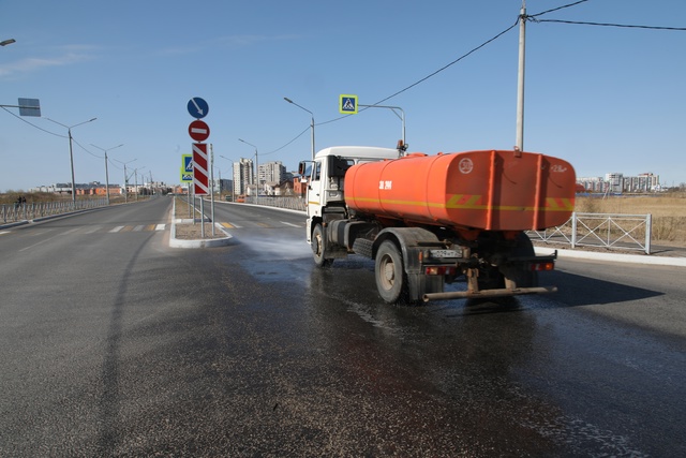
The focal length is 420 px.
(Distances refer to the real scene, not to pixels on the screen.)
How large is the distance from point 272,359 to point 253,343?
1.83 feet

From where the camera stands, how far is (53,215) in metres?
32.8

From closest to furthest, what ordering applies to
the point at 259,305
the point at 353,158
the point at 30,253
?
the point at 259,305
the point at 353,158
the point at 30,253

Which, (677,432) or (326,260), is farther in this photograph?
(326,260)

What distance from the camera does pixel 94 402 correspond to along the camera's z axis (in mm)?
3441

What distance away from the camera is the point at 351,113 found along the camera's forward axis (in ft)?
79.7

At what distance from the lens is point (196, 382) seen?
3.84 m

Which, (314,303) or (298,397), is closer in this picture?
(298,397)

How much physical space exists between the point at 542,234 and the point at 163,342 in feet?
46.5

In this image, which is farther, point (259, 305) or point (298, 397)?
point (259, 305)

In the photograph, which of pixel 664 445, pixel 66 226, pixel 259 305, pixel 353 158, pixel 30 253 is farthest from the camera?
pixel 66 226

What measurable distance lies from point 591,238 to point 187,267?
1428cm

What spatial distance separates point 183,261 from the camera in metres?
10.8

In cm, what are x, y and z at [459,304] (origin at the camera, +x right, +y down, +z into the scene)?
(186, 120, 670)

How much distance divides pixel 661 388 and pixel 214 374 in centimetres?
404

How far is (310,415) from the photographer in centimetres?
324

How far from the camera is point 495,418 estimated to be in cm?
321

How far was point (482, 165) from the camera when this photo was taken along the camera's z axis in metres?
5.45

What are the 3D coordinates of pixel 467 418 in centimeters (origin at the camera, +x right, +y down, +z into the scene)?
(95, 145, 320)

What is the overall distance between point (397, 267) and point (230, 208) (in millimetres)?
45821

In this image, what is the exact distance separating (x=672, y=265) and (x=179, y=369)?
38.2ft

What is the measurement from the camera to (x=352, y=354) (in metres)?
4.50

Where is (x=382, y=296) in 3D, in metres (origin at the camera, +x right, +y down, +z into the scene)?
(0.63, 1.09, 6.75)
